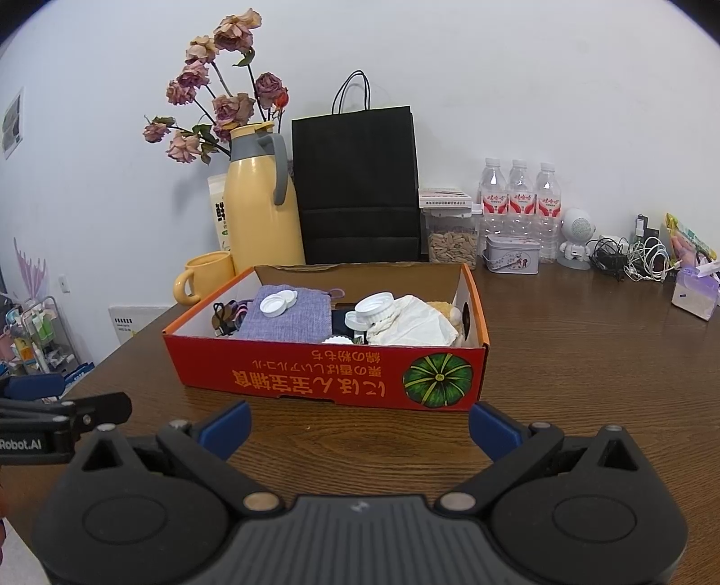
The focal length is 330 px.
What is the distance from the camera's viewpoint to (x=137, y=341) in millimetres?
473

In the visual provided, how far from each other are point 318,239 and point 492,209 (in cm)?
37.8

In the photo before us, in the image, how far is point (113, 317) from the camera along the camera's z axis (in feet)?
3.680

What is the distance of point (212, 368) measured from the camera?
324 mm

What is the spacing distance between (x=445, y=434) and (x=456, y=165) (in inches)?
24.07

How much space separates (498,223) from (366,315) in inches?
18.62

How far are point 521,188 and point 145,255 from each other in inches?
44.56

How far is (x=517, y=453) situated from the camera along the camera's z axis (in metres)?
0.071

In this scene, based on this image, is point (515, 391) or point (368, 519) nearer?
point (368, 519)

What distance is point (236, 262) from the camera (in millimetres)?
594

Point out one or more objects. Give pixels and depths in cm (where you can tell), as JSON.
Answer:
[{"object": "white cloth", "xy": [415, 322], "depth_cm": 31.8}, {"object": "tin", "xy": [510, 254], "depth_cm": 59.5}, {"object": "tissue pack", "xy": [695, 294]}, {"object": "seed jar", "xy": [452, 238], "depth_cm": 61.5}]

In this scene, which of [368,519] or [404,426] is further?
[404,426]

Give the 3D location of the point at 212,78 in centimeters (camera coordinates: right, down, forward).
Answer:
(-39.8, -65.5, 64.7)

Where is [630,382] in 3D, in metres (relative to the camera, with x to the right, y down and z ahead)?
(0.306, 0.066, 0.286)

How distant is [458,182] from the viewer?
679 millimetres

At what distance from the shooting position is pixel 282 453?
26.2 cm

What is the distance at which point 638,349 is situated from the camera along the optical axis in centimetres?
33.8
